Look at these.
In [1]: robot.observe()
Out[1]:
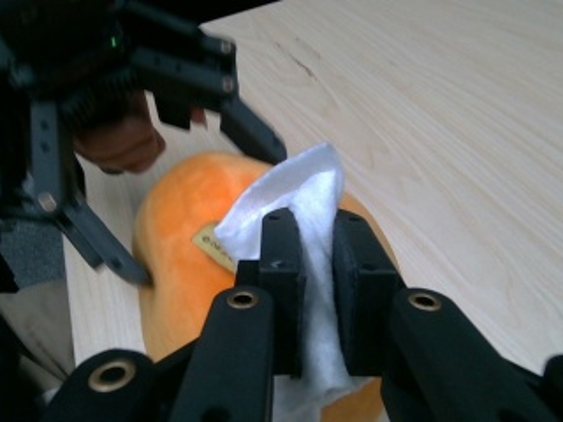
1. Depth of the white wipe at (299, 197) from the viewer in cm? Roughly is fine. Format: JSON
{"answer_cm": 11}
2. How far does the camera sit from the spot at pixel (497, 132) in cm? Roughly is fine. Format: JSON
{"answer_cm": 31}
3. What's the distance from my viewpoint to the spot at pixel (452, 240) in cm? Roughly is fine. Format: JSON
{"answer_cm": 25}
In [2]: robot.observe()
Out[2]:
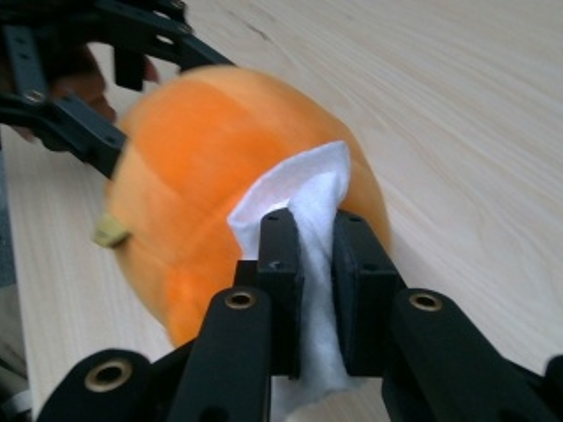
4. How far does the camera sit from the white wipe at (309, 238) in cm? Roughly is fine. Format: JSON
{"answer_cm": 9}
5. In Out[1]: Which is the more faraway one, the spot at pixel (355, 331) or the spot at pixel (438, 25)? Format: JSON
{"answer": "spot at pixel (438, 25)"}
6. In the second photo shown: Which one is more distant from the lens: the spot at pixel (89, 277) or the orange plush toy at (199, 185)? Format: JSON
{"answer": "spot at pixel (89, 277)"}
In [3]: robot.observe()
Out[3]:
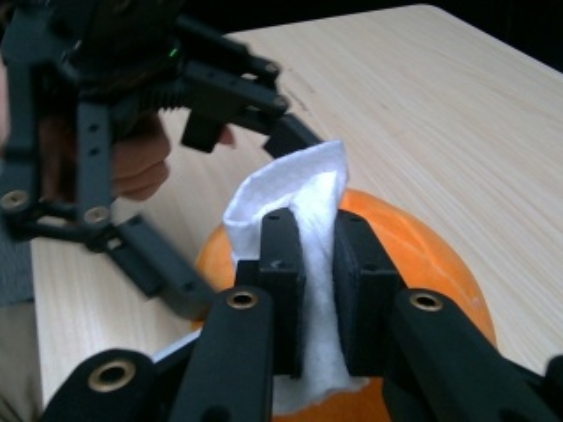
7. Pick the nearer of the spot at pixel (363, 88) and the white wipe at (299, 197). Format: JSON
{"answer": "white wipe at (299, 197)"}
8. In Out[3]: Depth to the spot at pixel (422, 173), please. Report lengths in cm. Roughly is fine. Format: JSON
{"answer_cm": 34}
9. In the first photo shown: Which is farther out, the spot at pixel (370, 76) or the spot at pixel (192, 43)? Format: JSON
{"answer": "spot at pixel (370, 76)"}
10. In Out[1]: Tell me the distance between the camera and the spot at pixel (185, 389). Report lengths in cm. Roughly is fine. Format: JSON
{"answer_cm": 5}
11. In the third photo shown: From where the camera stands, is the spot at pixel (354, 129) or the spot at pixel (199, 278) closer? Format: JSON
{"answer": "spot at pixel (199, 278)"}
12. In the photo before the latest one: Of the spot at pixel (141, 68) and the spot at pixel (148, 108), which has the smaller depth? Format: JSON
{"answer": "spot at pixel (148, 108)"}
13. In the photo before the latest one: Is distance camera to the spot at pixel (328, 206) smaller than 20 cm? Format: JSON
{"answer": true}
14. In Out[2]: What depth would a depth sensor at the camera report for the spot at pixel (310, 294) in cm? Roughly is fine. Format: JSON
{"answer_cm": 9}
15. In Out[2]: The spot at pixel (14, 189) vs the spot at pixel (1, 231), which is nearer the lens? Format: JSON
{"answer": "spot at pixel (14, 189)"}
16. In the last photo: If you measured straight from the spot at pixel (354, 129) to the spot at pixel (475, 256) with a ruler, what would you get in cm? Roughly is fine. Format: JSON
{"answer_cm": 16}
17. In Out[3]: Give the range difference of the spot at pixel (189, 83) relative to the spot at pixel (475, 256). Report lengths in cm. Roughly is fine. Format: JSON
{"answer_cm": -12}
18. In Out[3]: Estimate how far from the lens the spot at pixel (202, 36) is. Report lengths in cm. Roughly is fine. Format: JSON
{"answer_cm": 17}
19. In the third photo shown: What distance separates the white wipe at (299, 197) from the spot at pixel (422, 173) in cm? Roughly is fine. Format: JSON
{"answer_cm": 26}
